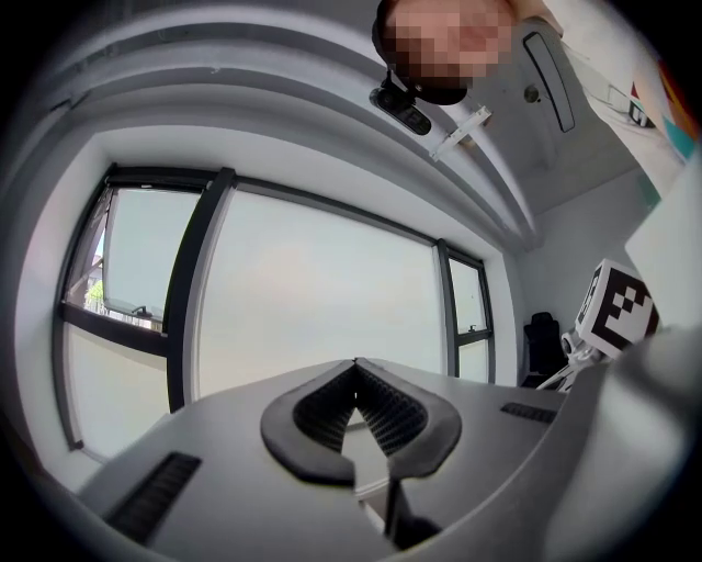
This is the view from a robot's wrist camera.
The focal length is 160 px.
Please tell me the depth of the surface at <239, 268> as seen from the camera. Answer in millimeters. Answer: around 690 mm
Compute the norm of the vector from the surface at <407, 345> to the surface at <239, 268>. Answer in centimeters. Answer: around 106.7 cm
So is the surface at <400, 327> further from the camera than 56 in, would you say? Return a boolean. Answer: false
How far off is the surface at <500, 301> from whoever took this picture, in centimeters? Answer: around 149.1 cm
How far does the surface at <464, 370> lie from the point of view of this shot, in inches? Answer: around 48.0 in
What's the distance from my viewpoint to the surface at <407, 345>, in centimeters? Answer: around 101.8 cm
